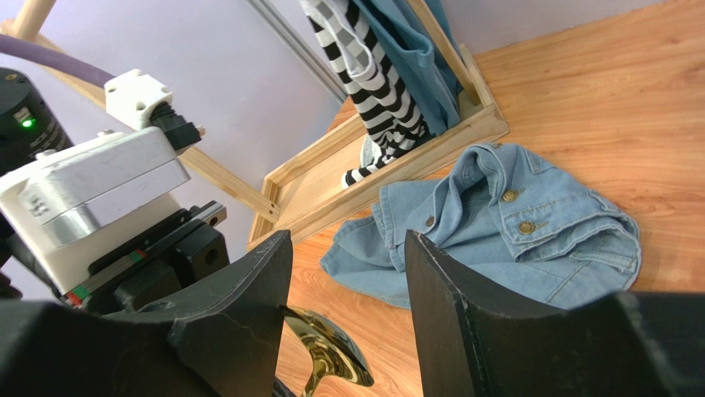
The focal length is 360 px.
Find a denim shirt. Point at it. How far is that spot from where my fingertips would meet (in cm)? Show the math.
Where the fingertips would meet: at (346, 238), depth ≈ 14.9 cm
Denim shirt: at (513, 224), depth ≈ 41.0 cm
Ahead = object depth - fingertip depth = 41.0 - 14.9 = 26.1 cm
Right of the fingertips ≈ 19.2 cm
Down from the fingertips ≈ 1.4 cm
Distance = √(ahead² + right² + down²) = √(26.1² + 19.2² + 1.4²) = 32.4 cm
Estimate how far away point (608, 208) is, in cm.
34.5
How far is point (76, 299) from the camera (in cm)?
13.7
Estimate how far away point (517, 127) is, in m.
0.538
